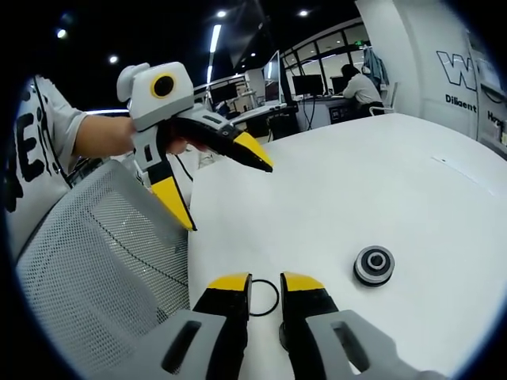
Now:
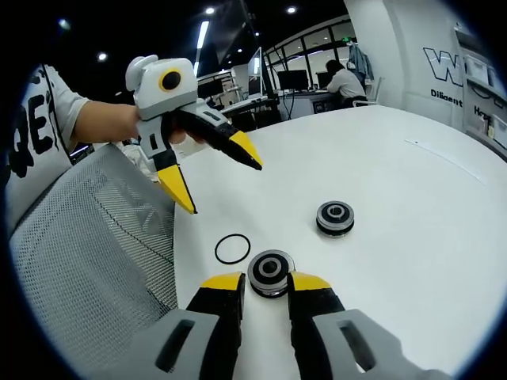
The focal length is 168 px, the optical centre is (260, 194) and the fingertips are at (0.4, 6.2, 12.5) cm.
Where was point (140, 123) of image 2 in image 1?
[135, 134]
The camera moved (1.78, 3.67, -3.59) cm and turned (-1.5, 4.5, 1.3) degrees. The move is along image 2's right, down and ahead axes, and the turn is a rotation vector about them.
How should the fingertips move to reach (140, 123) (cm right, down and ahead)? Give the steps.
Match in image 1: (135, 134)
Lens distortion: too large to triangulate
Depth by eye ≈ 14.5 cm
Right of the camera ≈ -14.0 cm
Down from the camera ≈ -8.3 cm
From the fingertips = (right, down, depth) − fingertips = (-14.0, -8.3, 14.5) − (0.4, 6.2, 12.5) = (-14.4, -14.5, 2.0) cm
Is that point where the fingertips would close? no
